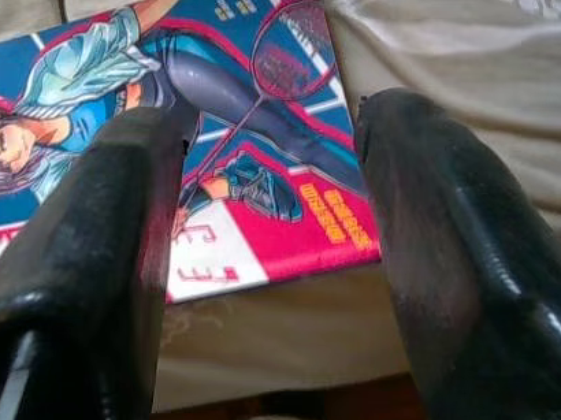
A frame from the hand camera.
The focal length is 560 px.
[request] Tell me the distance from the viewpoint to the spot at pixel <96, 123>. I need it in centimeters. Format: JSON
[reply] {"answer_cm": 25.6}
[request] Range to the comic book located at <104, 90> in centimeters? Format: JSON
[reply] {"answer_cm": 25.9}
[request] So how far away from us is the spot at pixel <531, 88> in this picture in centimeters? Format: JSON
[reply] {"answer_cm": 25.0}
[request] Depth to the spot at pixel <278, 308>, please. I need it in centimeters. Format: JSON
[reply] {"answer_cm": 25.8}
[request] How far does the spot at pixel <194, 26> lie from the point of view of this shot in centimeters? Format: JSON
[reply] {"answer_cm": 25.5}
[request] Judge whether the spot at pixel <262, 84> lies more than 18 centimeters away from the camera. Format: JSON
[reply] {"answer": true}
